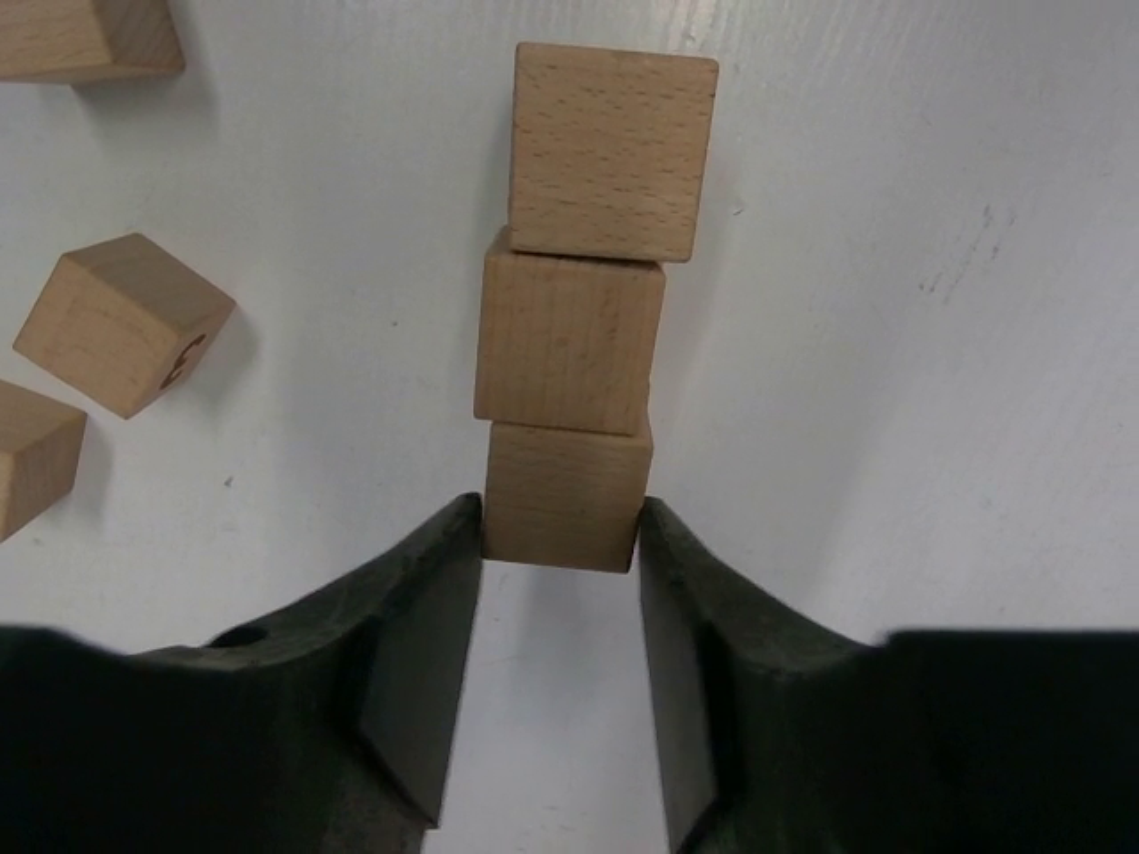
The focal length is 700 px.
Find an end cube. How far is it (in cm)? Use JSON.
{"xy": [563, 497], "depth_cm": 13.1}
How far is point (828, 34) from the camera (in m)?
0.164
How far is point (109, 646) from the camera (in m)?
0.238
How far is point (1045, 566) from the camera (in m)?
0.229
